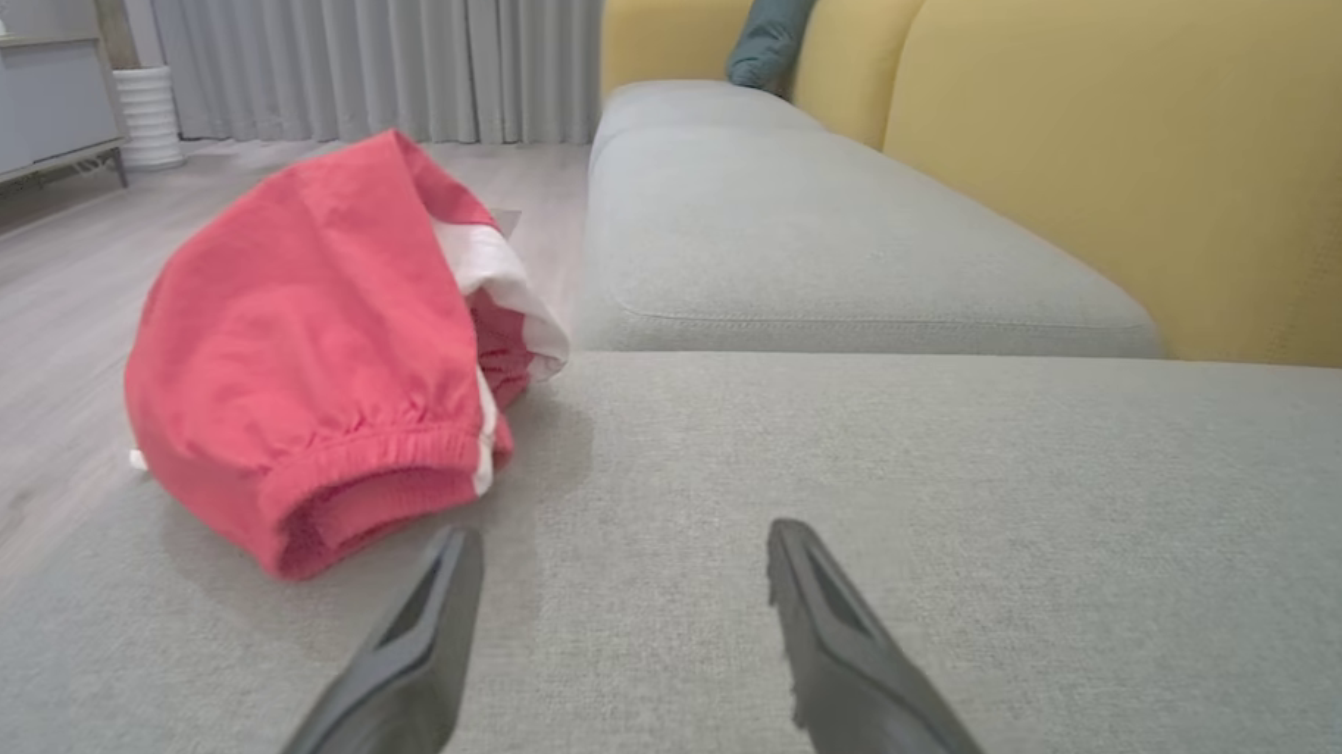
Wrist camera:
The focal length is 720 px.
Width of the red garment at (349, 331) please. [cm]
About 17.2 cm.
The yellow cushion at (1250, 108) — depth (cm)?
About 62.3 cm.
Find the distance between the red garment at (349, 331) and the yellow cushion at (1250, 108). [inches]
About 31.9 in.
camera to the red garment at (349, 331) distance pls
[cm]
About 27.8 cm.
